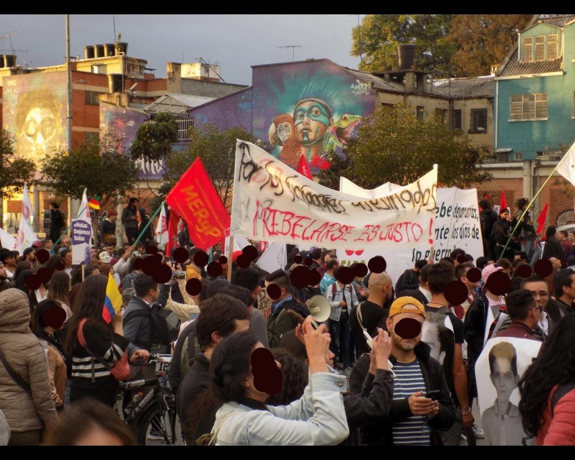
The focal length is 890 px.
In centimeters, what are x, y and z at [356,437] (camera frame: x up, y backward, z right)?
(-108, -462, 36)

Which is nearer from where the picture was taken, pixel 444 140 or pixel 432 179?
pixel 432 179

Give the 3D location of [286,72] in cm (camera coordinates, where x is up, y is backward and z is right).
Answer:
(790, -4450, -7)

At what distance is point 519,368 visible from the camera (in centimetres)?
486

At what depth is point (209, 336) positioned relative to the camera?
199 inches

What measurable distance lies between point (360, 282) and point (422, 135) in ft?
73.4

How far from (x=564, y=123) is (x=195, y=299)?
3537cm

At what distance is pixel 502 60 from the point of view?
53812 mm

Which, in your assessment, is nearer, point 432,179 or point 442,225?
point 432,179

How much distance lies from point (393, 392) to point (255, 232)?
5.30 meters

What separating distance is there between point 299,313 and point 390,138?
86.1 feet

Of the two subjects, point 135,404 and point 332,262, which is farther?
point 332,262

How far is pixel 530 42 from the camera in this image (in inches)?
1681

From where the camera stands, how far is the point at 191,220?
39.0 ft

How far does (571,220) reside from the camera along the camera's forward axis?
110 feet

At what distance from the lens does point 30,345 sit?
5668mm

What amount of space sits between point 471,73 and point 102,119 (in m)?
23.0

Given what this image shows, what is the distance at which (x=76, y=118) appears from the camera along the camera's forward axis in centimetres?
5938

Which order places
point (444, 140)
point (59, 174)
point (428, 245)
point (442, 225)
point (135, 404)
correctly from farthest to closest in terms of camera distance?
1. point (59, 174)
2. point (444, 140)
3. point (442, 225)
4. point (428, 245)
5. point (135, 404)

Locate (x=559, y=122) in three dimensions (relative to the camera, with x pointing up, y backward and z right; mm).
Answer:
(4940, -40938, 12542)

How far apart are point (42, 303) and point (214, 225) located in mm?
4868

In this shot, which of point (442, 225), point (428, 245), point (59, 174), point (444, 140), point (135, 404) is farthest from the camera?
point (59, 174)

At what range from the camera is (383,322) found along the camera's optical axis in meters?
7.23
